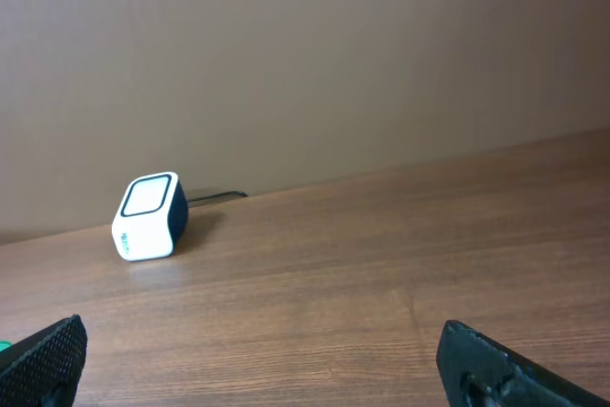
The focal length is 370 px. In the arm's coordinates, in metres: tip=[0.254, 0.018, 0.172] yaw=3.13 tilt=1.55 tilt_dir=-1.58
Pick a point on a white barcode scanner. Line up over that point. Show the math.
White barcode scanner: at (150, 218)
Going straight down, the gripper lands: below the picture
Error right in the picture ≈ -0.191 m
Error up in the picture ≈ 0.380 m
Picture right, in the arm's axes = (cos(yaw), sin(yaw)) = (cos(3.13), sin(3.13)) = (-1.000, 0.012)
Picture up, in the arm's axes = (-sin(yaw), cos(yaw)) = (-0.012, -1.000)
Move = error right × picture right + error up × picture up = -0.191 × (-1.000, 0.012) + 0.380 × (-0.012, -1.000) = (0.186, -0.382) m
New position = tip + move = (0.254, 0.018) + (0.186, -0.382) = (0.440, -0.364) m
Distance to move = √(0.186² + (-0.382)²) = 0.425 m
Lined up before moving (within 0.02 m)? 0.425 ≥ 0.02, so no
